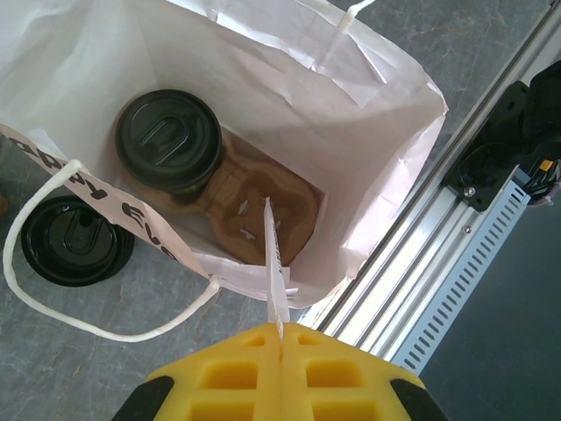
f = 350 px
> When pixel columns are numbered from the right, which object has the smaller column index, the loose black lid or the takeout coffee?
The takeout coffee
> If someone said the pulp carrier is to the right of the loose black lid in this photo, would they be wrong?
No
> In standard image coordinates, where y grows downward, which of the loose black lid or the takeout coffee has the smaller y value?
The takeout coffee
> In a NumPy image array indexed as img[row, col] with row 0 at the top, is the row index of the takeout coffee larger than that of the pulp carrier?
No
